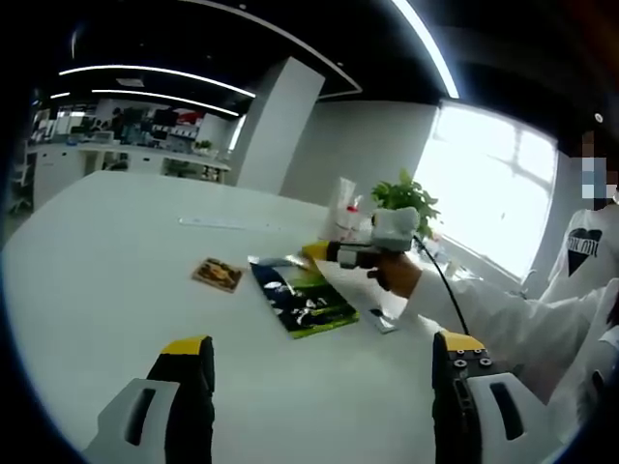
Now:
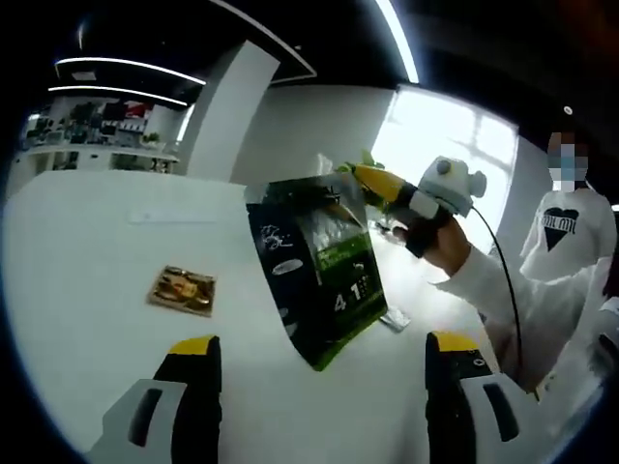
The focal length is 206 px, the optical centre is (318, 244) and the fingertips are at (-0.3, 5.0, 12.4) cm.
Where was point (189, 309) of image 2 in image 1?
[220, 286]
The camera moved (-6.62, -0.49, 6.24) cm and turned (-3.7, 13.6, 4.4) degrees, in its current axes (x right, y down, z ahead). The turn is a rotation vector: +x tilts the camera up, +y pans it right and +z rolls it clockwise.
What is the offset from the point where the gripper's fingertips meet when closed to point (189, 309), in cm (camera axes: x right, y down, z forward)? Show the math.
In image 1: (220, 286)
Lens distortion: too large to triangulate
Depth by eye ≈ 14.6 cm
Right of the camera ≈ -11.2 cm
Down from the camera ≈ 5.7 cm
Offset = (right, down, depth) - fingertips = (-11.2, 5.7, 14.6) - (-0.3, 5.0, 12.4) = (-10.9, 0.7, 2.2) cm
Between the fingers? no
